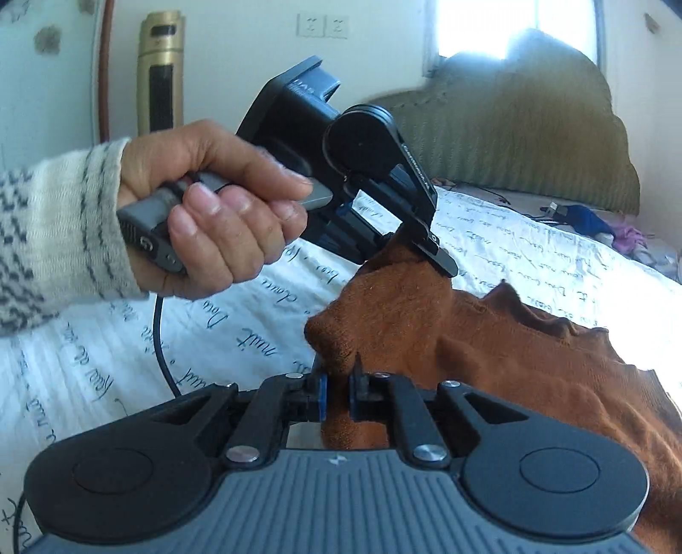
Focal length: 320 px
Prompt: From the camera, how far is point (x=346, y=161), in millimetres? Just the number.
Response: 172

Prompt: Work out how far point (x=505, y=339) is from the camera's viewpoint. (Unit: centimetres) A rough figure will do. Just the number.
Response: 24

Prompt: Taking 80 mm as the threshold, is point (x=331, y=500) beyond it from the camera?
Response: No

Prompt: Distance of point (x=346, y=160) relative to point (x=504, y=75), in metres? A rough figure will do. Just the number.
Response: 1.19

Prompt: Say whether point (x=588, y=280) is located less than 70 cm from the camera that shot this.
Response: Yes

